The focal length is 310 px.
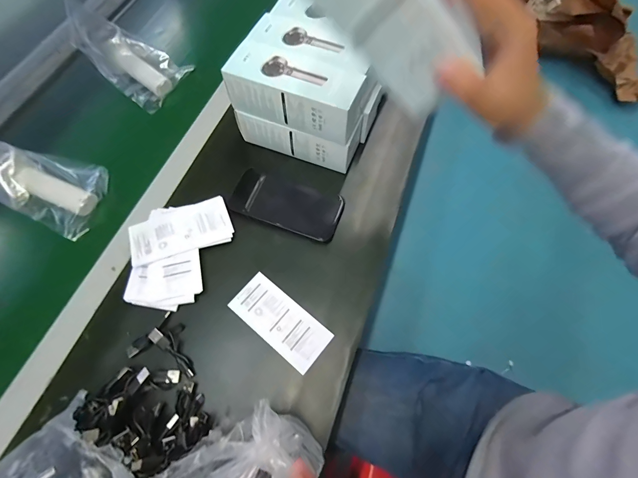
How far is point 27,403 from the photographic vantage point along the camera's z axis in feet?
1.152

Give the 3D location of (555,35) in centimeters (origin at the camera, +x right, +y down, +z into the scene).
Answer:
(109.5, -94.1, 144.1)

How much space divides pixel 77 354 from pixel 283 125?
36.3 cm

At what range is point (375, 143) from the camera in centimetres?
45.7

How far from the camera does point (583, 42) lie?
4.620 ft

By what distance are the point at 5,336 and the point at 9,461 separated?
20.7cm

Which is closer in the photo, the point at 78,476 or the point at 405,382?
the point at 78,476

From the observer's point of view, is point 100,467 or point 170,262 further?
point 170,262

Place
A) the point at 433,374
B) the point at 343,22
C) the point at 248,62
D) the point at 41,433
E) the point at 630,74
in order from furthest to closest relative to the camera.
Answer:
the point at 630,74, the point at 433,374, the point at 248,62, the point at 41,433, the point at 343,22

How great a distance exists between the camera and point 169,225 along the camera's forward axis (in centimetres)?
39.9

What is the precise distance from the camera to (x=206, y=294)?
1.237ft

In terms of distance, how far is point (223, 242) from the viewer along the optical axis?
15.62 inches

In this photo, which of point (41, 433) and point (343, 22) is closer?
point (343, 22)

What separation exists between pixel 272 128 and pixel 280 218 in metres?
0.123

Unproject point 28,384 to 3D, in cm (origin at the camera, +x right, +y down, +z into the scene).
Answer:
(-33.4, 16.7, 35.8)

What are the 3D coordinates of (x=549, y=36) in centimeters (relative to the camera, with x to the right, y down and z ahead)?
(107.3, -94.1, 144.8)

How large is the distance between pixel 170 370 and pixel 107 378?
0.208 ft

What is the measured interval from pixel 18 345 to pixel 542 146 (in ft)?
2.107

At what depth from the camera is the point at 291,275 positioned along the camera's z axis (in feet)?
1.275

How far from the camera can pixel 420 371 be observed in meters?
0.485

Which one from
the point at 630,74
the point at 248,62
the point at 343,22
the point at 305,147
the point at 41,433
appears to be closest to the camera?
the point at 343,22

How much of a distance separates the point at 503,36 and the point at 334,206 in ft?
0.806

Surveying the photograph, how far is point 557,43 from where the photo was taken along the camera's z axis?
145.8cm
